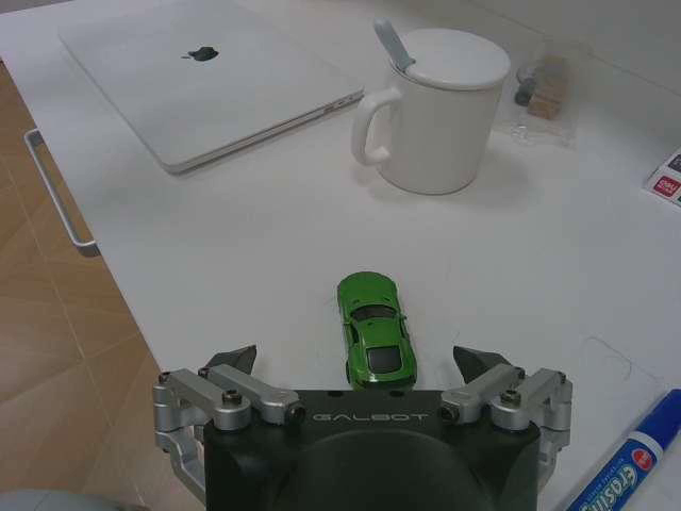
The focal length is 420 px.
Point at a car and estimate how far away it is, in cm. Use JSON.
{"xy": [375, 330], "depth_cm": 23.4}
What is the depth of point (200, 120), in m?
0.377
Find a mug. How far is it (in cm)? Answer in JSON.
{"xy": [436, 111], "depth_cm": 28.6}
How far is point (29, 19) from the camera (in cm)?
52.0
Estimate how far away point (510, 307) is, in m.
0.274
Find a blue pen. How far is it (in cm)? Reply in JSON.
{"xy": [630, 457], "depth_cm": 20.5}
